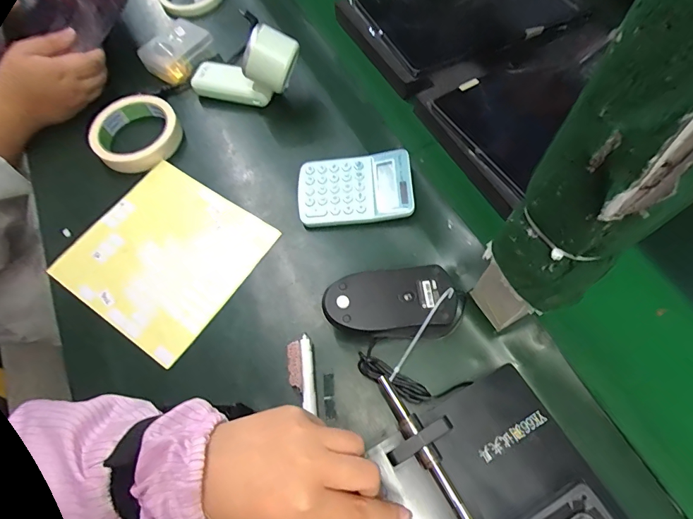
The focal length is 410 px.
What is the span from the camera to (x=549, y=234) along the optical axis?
22.2 cm

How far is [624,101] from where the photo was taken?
14.7 cm

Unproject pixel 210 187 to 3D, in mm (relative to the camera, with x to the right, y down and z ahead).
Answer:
(-149, -79, 445)

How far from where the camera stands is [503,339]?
351mm

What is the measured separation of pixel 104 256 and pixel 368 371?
289 mm

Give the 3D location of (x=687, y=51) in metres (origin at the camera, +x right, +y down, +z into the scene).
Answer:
(0.104, -0.064, 0.124)

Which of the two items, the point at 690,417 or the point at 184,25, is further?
the point at 184,25

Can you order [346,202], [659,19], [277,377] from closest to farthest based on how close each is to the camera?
[659,19]
[277,377]
[346,202]

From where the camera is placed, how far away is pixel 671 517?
0.288 m

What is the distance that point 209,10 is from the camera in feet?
1.911

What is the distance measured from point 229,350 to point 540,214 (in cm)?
27.6

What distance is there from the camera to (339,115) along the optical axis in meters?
0.491

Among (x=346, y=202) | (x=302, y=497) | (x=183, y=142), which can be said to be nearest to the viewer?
(x=302, y=497)

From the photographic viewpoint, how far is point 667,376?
36.8cm

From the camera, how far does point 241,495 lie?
0.219m

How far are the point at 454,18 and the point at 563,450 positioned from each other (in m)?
0.503

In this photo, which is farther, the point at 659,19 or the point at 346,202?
the point at 346,202

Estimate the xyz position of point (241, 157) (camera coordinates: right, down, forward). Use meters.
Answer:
(-0.122, -0.119, 0.472)

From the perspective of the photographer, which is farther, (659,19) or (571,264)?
(571,264)

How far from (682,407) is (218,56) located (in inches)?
25.14

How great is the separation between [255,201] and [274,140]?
93mm

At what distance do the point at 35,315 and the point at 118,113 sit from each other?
0.356m

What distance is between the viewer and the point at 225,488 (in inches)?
8.74
